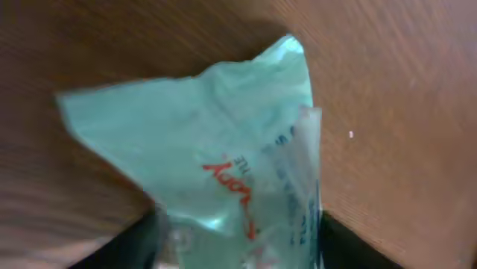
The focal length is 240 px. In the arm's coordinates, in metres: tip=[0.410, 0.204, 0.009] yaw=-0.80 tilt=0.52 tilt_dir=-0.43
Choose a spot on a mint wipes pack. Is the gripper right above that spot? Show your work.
Mint wipes pack: at (209, 135)
Where the gripper would land: (235, 222)
Gap right in the image ≈ -0.007 m
Gap up in the image ≈ 0.035 m
Image right, in the arm's axes = (cos(yaw), sin(yaw)) = (cos(-0.80), sin(-0.80)) = (0.697, -0.717)
Image up, in the arm's axes = (-sin(yaw), cos(yaw)) = (0.717, 0.697)
Move = gap right × image right + gap up × image up = -0.007 × (0.697, -0.717) + 0.035 × (0.717, 0.697) = (0.020, 0.029) m
New position = tip + move = (0.410, 0.204) + (0.020, 0.029) = (0.430, 0.233) m
Length of the move = √(0.020² + 0.029²) = 0.035 m
Lined up (within 0.02 m)? 0.035 ≥ 0.02, so no
